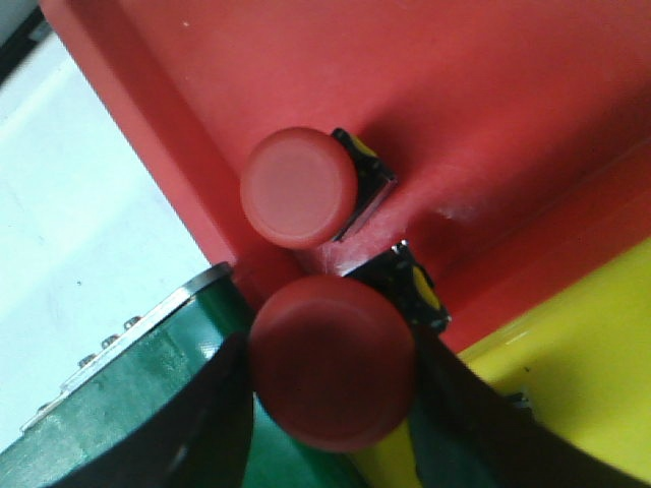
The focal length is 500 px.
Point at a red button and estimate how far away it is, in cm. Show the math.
Location: (299, 178)
Endpoints: (298, 128), (298, 248)
Span in the image = 248 − 128 = 120 px
Physical span ≈ 3.8 cm
Distance = focal length × physical span / span in the image = 500 × 3.8 / 120 = 15.8 cm
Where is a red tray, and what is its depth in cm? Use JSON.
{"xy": [505, 109], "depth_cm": 20.8}
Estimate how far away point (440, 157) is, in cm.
21.7
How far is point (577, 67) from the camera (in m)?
0.199
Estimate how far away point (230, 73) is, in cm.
24.4
